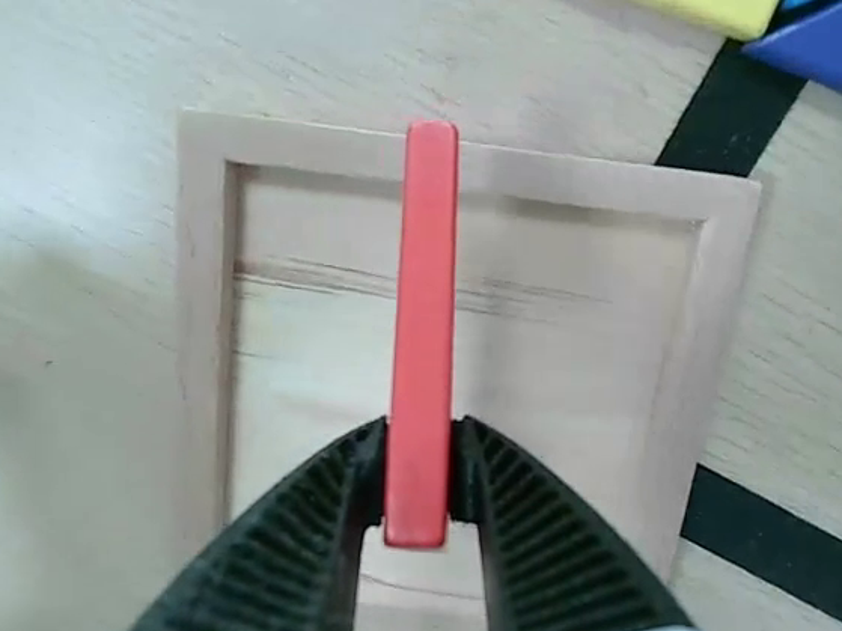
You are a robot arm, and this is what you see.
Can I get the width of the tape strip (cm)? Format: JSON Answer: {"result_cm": 1.8}
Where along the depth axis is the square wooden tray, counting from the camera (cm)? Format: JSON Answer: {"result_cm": 16.5}
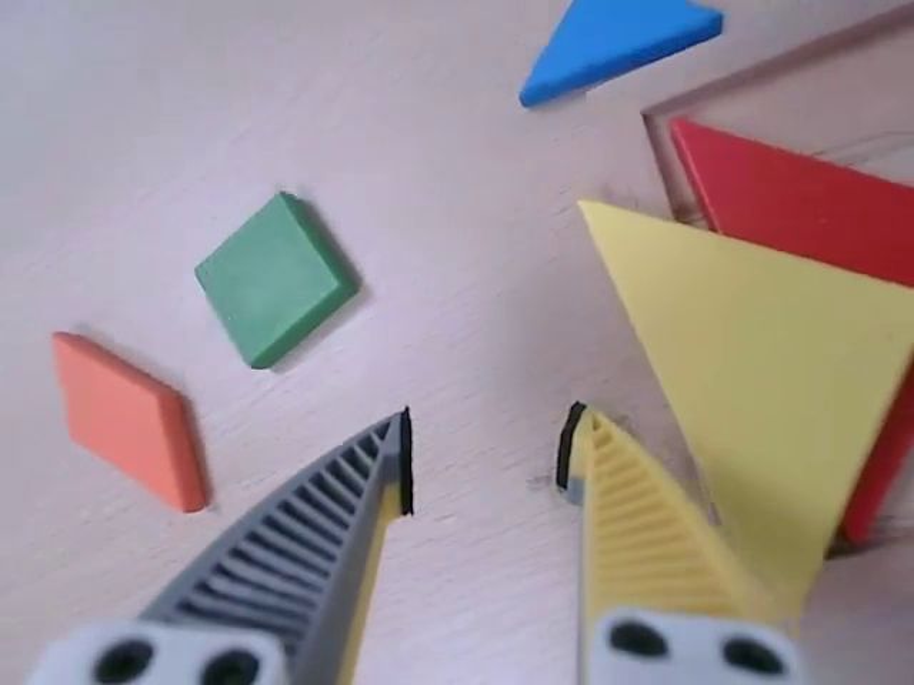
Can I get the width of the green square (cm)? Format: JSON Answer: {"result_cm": 3.9}
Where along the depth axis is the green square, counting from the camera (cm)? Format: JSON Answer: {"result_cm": 17.6}
